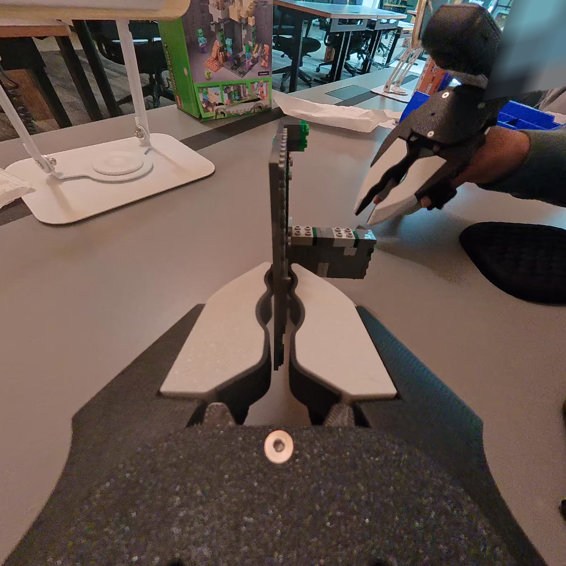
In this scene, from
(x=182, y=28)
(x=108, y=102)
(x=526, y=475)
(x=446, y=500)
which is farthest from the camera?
(x=108, y=102)

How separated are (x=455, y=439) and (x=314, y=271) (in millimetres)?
156

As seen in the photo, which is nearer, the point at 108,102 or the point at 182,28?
the point at 182,28

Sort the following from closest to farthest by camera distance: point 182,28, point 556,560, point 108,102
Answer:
1. point 556,560
2. point 182,28
3. point 108,102

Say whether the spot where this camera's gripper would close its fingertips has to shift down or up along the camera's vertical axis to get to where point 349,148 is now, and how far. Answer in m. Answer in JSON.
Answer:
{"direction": "up", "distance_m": 0.261}

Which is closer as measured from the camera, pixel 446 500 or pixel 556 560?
pixel 446 500

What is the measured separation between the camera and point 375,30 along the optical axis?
3.136m

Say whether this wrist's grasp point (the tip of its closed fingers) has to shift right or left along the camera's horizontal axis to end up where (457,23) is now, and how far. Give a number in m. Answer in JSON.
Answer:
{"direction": "right", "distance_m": 0.127}

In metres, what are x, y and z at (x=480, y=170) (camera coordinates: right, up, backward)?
(0.217, 0.124, -0.262)

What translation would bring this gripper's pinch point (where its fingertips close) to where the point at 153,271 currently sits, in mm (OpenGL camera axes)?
(-127, 2, -92)

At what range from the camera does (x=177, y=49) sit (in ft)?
1.344

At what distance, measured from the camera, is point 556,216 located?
0.396m

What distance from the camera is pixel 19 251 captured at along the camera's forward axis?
0.232 metres

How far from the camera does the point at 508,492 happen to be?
0.157 m

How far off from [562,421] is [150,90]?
2.866m

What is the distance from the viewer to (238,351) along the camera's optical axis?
0.245 ft

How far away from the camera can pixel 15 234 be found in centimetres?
24.5

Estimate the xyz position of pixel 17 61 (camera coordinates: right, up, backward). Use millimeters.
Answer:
(-1121, 936, -1003)

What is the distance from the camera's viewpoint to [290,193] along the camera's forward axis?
0.351 meters

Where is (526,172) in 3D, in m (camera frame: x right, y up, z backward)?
(0.272, 0.123, -0.265)

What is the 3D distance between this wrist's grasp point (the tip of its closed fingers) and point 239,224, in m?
0.174

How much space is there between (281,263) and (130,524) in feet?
0.285

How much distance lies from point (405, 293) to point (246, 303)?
0.217m

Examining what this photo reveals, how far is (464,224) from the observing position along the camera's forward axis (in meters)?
0.352

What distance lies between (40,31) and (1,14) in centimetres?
141.6

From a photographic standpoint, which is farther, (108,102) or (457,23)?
(108,102)

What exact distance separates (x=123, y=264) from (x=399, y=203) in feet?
0.969
